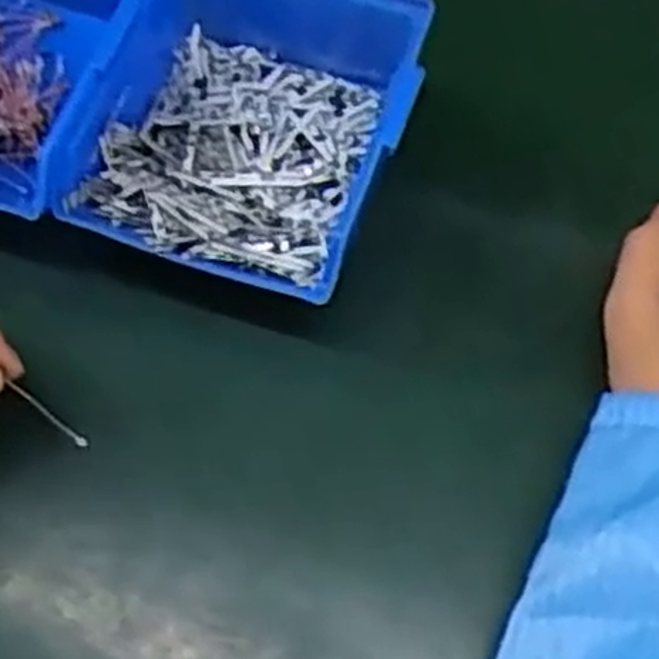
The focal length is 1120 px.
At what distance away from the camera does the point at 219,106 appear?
1.679 ft

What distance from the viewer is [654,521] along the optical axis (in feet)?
1.29

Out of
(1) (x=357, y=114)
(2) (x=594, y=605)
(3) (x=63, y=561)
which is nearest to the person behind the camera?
(2) (x=594, y=605)

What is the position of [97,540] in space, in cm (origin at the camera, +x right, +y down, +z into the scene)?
(-9.9, 9.0, 47.2)

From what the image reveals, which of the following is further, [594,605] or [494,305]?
[494,305]

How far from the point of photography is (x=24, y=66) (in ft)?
1.82

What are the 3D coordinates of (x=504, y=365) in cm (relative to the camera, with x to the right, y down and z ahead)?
(7.2, 1.5, 47.3)

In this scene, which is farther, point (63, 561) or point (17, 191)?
point (17, 191)

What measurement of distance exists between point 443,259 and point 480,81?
7.52 inches

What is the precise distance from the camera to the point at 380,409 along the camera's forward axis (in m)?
0.48

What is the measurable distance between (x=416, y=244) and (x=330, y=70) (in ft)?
0.38

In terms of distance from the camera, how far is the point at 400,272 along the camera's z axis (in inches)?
19.00

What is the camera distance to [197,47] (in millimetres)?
547

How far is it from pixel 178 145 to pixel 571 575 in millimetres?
249

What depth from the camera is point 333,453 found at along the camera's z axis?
0.48 metres

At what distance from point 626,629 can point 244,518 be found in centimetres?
16.9

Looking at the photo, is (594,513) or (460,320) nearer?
(594,513)

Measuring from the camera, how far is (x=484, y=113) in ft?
2.14

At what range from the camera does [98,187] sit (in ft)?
1.61

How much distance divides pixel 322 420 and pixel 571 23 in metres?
0.28

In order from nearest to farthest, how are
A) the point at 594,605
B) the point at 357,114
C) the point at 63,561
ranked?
the point at 594,605 < the point at 63,561 < the point at 357,114

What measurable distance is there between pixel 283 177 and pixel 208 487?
13.9cm

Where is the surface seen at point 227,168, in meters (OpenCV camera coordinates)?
(-0.045, -0.071, 0.494)
